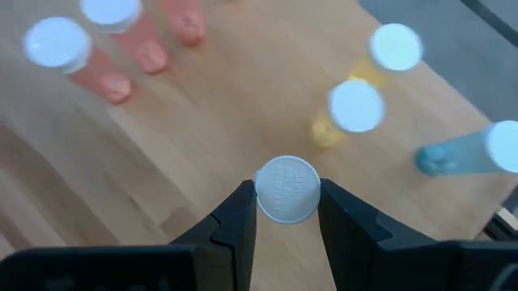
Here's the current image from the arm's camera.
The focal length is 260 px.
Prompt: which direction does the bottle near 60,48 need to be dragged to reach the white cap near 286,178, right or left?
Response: right

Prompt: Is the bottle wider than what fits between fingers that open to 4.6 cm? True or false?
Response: False.

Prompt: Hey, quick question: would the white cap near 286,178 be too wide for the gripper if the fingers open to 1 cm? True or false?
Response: True.

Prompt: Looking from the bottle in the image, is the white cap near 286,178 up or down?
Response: down

